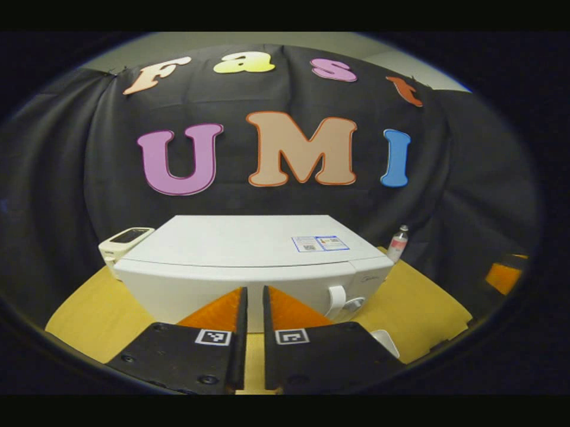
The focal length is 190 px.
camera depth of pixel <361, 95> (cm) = 48.5
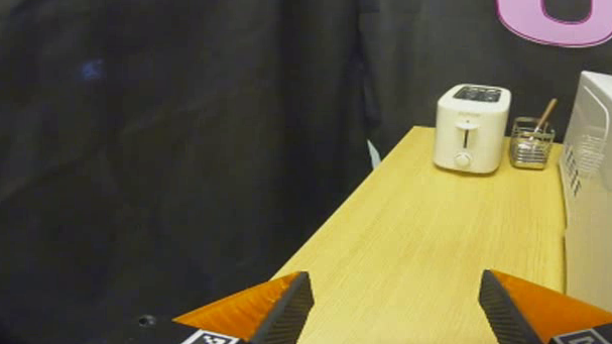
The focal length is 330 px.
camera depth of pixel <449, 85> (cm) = 63.7
